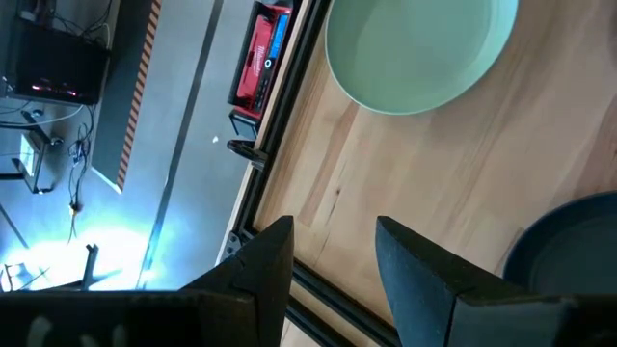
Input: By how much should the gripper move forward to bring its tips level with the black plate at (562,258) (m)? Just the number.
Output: 0.142
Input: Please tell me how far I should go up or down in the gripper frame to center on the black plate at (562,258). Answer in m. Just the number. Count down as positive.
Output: 0.111
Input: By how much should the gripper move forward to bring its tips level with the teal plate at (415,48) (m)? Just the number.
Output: 0.290
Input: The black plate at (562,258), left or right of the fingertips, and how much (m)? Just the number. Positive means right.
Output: 0.218
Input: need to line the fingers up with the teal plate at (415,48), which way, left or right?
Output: right
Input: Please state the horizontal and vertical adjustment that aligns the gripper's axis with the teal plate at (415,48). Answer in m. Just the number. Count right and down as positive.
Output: 0.109, -0.071
